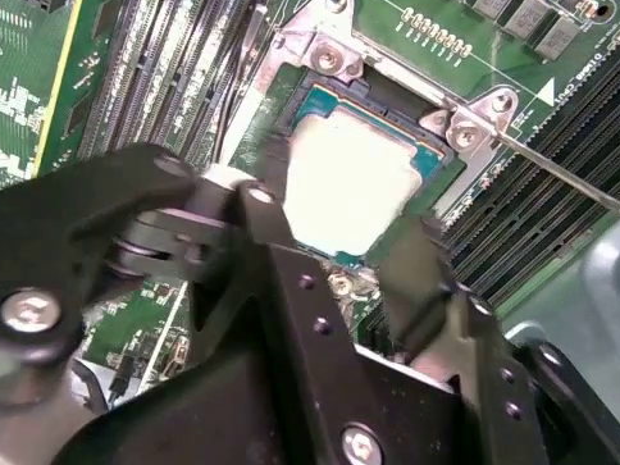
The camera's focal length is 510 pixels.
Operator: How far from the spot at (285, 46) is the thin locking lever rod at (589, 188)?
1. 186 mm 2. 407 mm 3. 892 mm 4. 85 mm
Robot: 4
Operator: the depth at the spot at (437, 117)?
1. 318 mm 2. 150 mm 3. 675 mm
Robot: 2
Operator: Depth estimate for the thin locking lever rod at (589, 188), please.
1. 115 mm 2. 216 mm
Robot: 1
